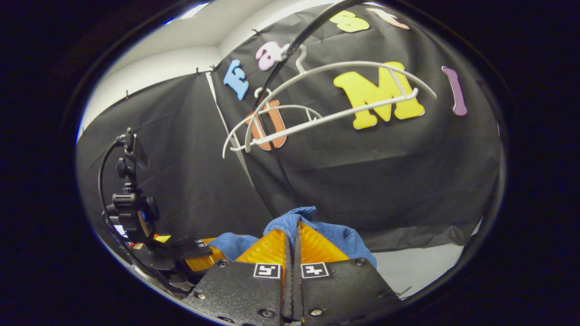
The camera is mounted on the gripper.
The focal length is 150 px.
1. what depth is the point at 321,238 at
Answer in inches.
4.2 in.
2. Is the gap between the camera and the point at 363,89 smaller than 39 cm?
No.
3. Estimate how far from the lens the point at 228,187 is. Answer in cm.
105.4 cm.
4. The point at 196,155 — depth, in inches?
36.6 in.
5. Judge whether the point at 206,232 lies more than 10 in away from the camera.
Yes.
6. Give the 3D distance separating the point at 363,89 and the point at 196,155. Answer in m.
1.159 m.
